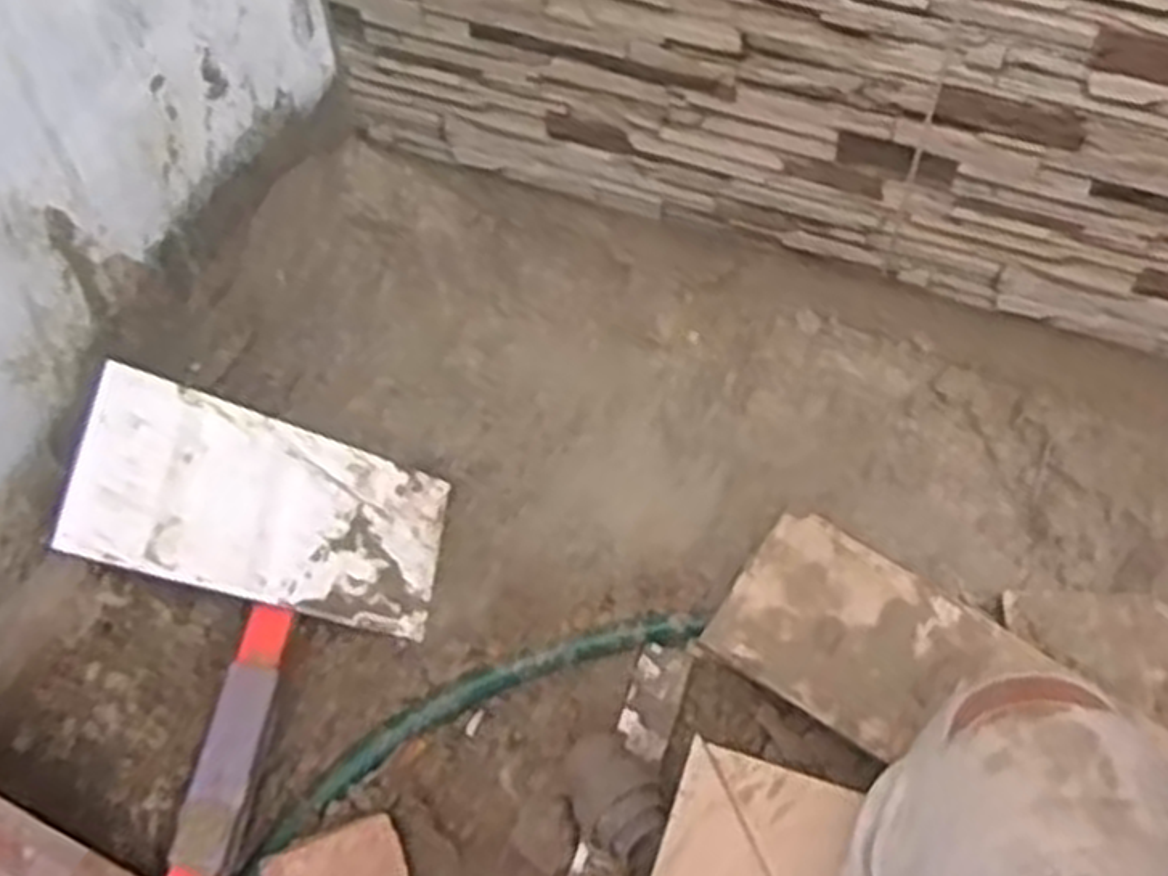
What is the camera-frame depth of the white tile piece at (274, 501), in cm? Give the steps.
Opposite edges: (75, 453), (438, 564)
Real span parallel to the image plane: about 23.4 cm
Span in pixels = sqrt((438 - 75)^2 + (564 - 453)^2) = 380 px
Focal length: about 1220 px
Depth = focal length * real span / span in pixels = 1220 * 23.4 / 380 = 75.1 cm
